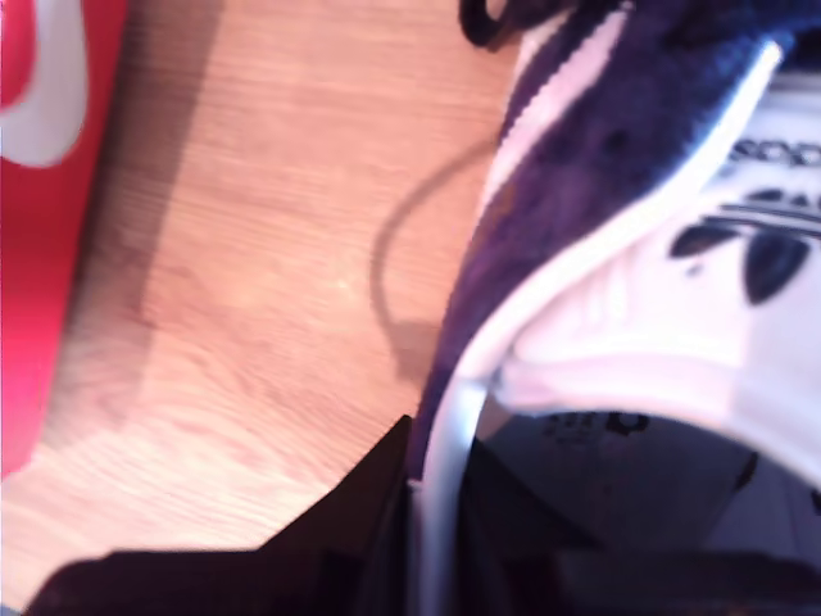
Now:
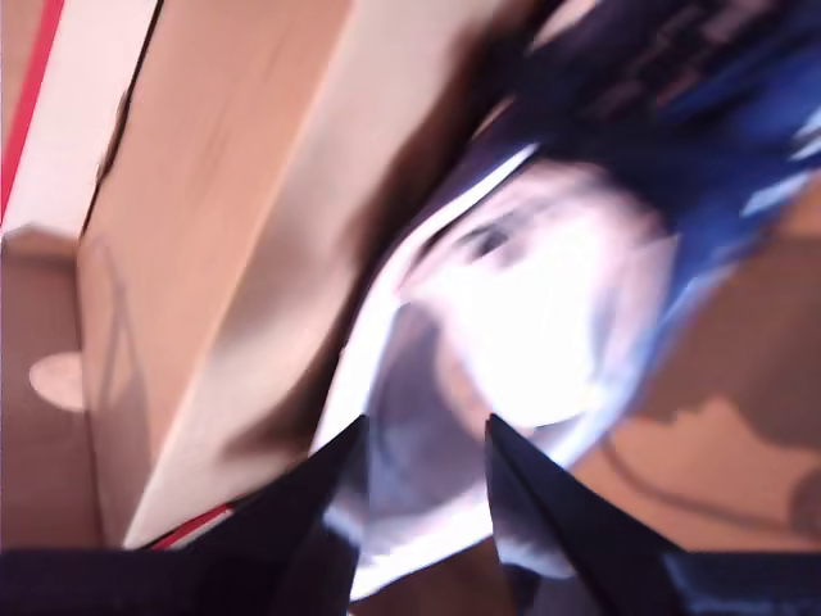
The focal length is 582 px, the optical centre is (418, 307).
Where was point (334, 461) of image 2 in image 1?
on the gripper
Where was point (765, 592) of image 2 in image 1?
on the gripper
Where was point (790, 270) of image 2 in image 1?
out of view
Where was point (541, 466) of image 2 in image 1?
on the gripper
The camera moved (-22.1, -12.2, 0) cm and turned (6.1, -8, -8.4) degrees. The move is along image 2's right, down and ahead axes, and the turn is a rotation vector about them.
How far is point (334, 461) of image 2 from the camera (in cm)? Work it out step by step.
Match in image 1: it moves with the camera, so can't triangulate
Depth ≈ 10.5 cm
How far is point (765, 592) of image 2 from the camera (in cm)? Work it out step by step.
Match in image 1: it moves with the camera, so can't triangulate
Depth ≈ 5.3 cm
